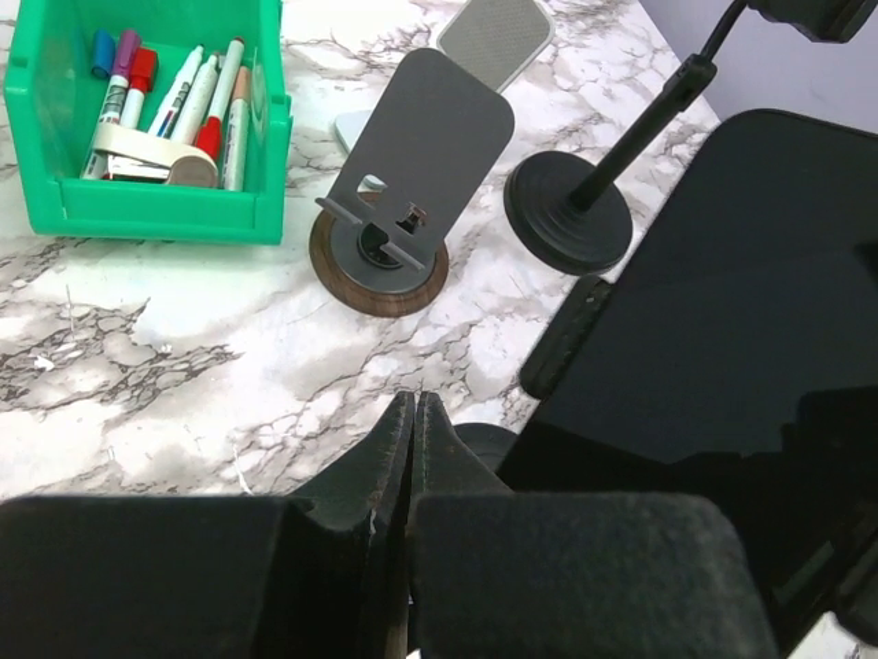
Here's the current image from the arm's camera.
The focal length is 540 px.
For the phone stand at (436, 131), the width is 67mm.
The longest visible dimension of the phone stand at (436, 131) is 149mm.
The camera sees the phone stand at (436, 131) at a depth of 275mm.
